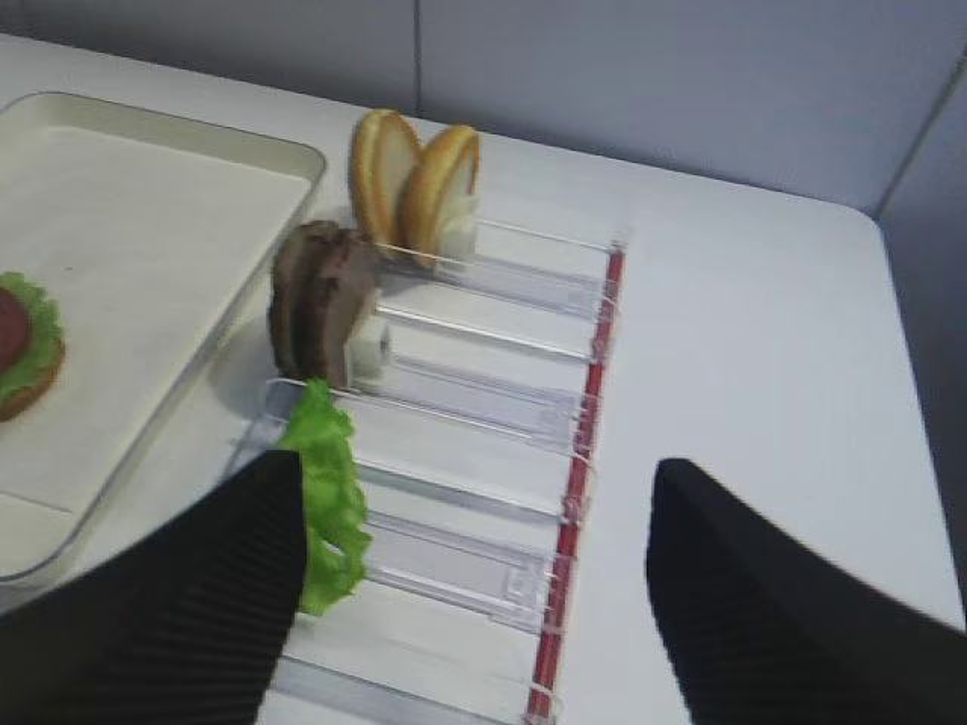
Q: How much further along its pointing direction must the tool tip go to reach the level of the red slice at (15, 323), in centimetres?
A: 28.2 centimetres or so.
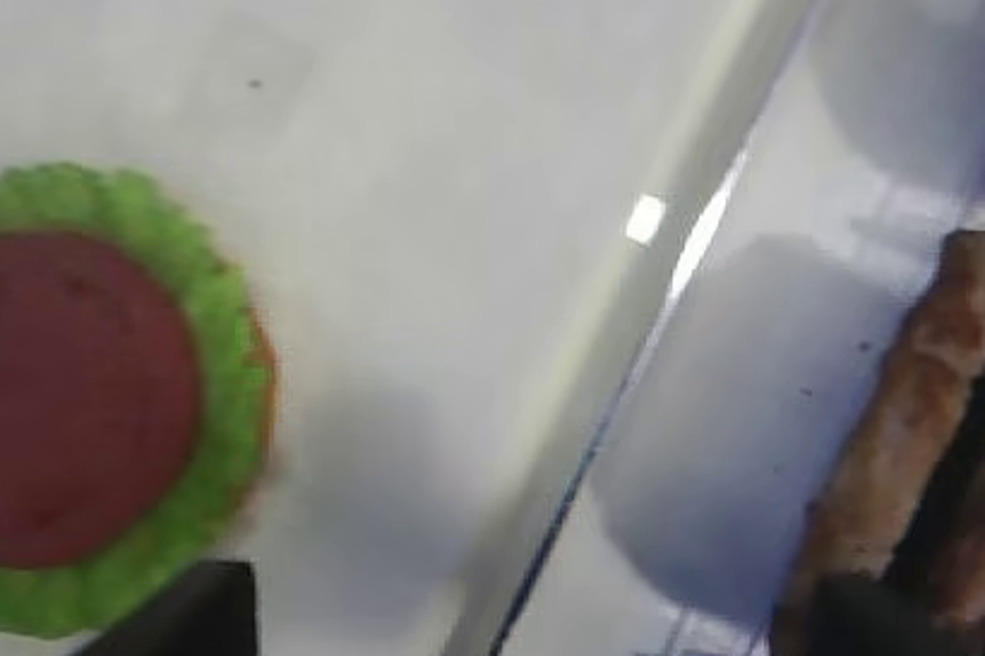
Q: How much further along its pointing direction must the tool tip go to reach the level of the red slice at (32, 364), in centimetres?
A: 16.0 centimetres or so.
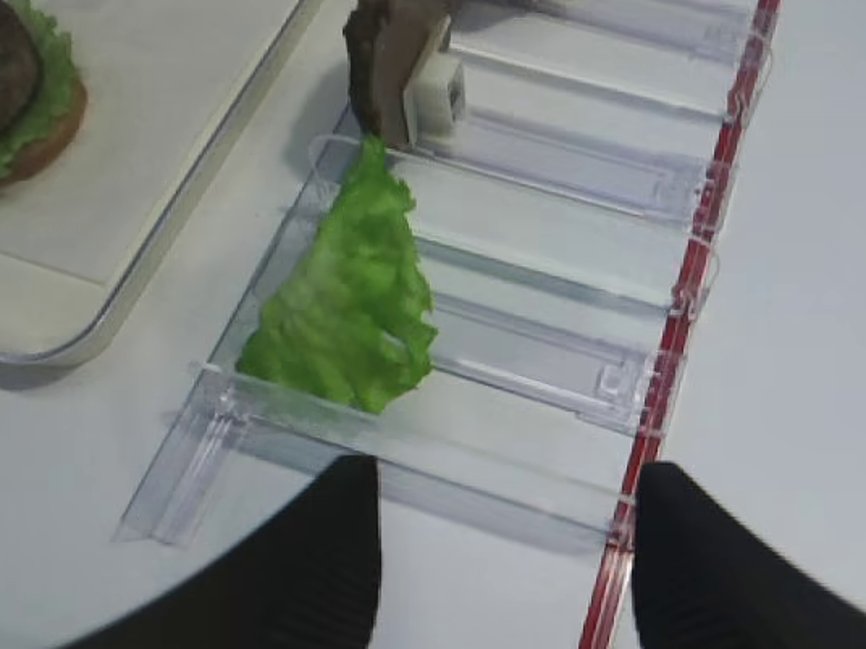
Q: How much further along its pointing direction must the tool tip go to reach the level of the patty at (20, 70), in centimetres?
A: 27.2 centimetres or so.
